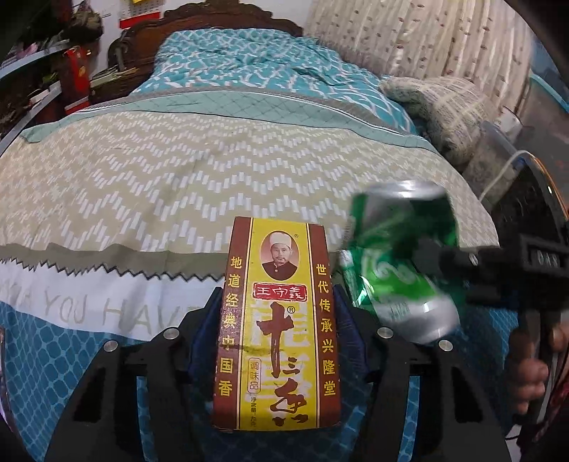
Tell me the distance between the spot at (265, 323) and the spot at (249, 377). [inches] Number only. 1.0
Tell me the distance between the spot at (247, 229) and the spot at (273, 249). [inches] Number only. 0.8
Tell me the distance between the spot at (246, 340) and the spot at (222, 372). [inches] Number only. 0.7
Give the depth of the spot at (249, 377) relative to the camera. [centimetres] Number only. 7.4
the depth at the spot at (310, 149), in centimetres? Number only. 27.5
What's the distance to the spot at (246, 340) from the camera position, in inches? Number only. 3.3
